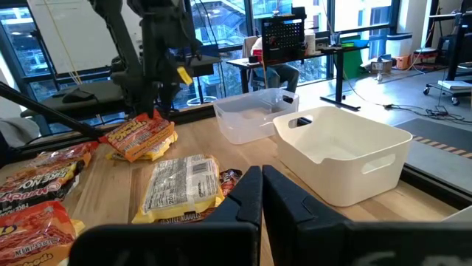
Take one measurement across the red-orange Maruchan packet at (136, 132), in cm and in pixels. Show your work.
Physical size ≈ 8.1 cm
Endpoints: (129, 121), (148, 150)
Size in pixels = sqrt((148 - 129)^2 + (150 - 121)^2) = 35 px
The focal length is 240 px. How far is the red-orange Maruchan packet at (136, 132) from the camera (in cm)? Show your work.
Distance from the camera = focal length * physical size / size in pixels = 240 * 8.1 / 35 = 55.5 cm
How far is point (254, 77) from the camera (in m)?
3.206
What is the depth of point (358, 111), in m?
2.983
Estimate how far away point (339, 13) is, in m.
4.319
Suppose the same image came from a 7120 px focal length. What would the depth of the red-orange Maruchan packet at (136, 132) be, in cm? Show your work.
Distance from the camera = focal length * physical size / size in pixels = 7120 * 8.1 / 35 = 1647.8 cm
